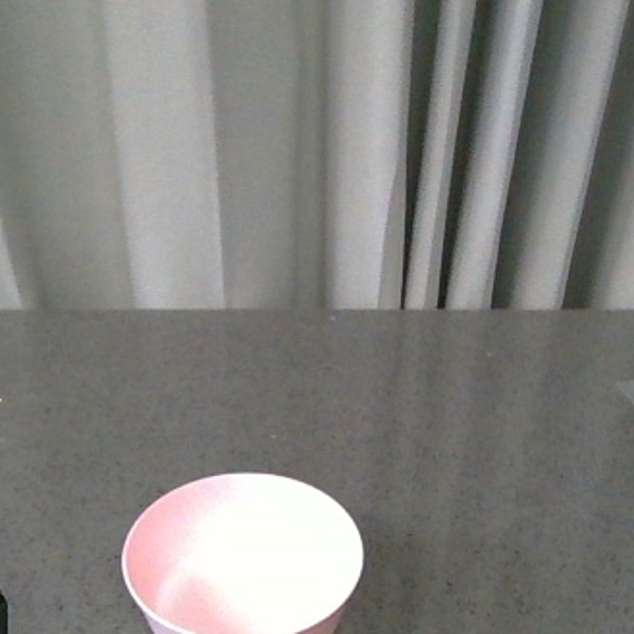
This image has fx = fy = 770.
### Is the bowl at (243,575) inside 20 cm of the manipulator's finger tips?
nope

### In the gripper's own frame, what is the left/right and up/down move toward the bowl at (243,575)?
1.8 cm to the left / 21.7 cm down

